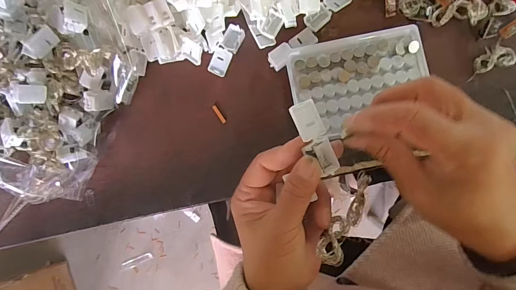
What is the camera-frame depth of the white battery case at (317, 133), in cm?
24.0
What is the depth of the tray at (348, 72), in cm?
32.1
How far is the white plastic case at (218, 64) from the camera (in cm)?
35.7
